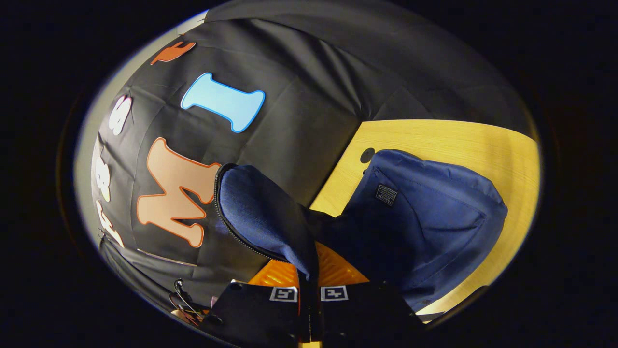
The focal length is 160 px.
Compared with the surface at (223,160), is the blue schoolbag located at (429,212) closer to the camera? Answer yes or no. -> Yes
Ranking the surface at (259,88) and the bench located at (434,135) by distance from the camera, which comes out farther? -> The surface at (259,88)
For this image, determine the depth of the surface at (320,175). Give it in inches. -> 24.4 inches
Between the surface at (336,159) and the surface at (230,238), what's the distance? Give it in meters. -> 0.571 meters
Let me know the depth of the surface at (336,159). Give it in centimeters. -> 63.6 centimeters
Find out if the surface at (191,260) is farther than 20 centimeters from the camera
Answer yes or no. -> Yes
